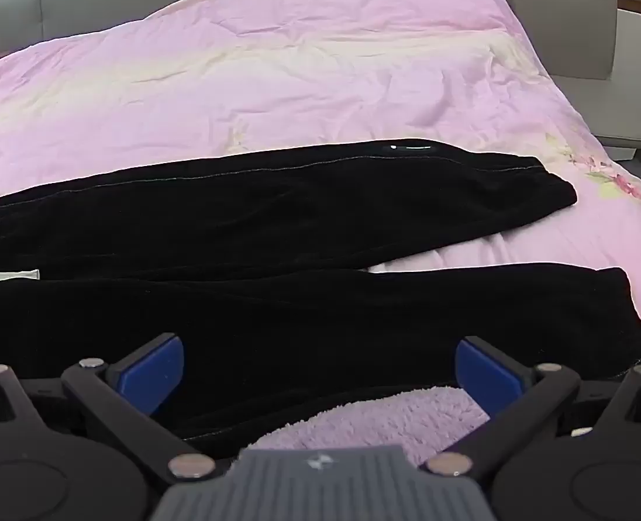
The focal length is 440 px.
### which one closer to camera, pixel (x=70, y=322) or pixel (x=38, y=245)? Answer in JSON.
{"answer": "pixel (x=70, y=322)"}

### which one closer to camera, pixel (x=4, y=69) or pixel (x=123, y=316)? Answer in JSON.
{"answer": "pixel (x=123, y=316)"}

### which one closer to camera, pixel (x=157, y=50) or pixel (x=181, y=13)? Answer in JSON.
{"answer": "pixel (x=157, y=50)"}

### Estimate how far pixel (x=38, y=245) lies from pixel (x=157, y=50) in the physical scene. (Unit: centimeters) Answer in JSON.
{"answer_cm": 66.4}

